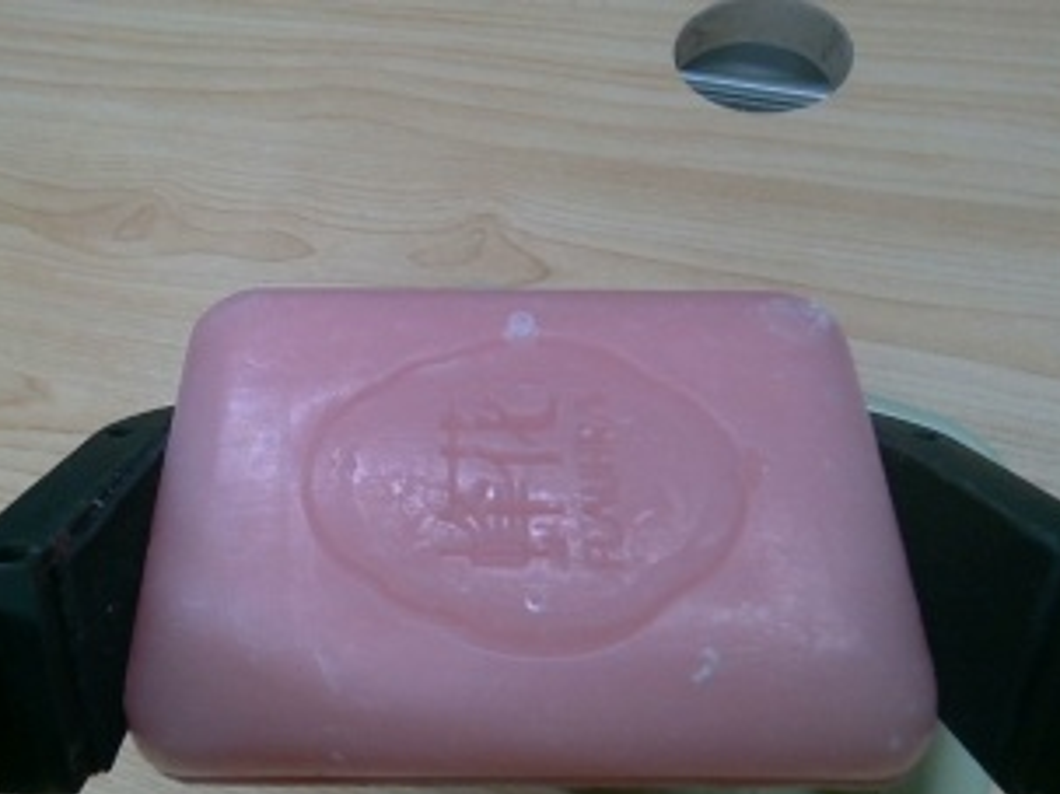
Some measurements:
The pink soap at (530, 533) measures 5.0 cm across.
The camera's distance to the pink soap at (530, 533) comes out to 7.4 cm.
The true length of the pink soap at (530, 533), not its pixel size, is 7.5 cm.
